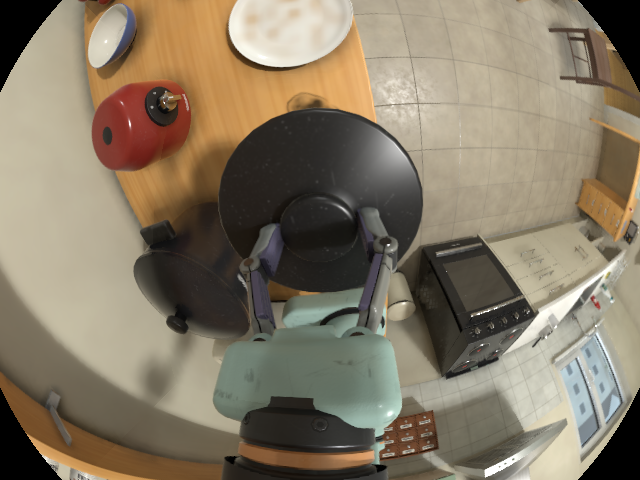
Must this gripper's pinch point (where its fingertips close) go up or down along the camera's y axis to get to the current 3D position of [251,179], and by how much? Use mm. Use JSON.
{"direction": "up", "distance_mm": 36}

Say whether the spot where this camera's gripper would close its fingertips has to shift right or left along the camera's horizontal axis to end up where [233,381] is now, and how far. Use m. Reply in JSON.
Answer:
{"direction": "left", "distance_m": 0.024}

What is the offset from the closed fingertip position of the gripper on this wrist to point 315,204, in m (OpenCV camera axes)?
(-0.002, -0.018, -0.010)

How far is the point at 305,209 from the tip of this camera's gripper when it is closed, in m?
0.019

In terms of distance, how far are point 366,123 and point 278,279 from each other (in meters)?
0.136

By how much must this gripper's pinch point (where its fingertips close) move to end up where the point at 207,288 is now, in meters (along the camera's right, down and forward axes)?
(-0.164, 0.073, 0.146)

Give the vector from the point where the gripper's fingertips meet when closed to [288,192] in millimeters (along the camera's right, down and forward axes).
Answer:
(-19, -27, -1)

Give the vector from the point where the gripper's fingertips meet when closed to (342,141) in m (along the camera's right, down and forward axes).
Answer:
(0.013, -0.053, -0.019)

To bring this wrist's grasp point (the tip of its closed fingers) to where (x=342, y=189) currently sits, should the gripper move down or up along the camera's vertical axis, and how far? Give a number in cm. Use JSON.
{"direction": "up", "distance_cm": 2.9}

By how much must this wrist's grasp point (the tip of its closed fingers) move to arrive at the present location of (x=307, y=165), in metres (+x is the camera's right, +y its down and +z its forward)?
(-0.006, -0.042, -0.011)

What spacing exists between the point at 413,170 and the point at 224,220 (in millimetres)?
133

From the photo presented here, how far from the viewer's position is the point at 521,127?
920 mm

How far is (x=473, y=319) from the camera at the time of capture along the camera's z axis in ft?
3.049

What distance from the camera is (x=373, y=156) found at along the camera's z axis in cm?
11.4

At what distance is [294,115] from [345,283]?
5.23 inches

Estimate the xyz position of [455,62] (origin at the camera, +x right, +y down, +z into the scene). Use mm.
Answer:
(828, -1084, 779)

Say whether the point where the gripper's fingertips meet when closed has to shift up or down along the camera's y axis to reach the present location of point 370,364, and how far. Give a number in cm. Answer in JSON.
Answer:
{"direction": "down", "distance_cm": 3.3}

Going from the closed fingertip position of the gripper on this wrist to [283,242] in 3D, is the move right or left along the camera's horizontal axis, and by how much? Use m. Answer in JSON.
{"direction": "left", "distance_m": 0.023}

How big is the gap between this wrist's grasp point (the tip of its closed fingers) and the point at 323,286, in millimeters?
64

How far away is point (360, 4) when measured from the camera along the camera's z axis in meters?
0.636
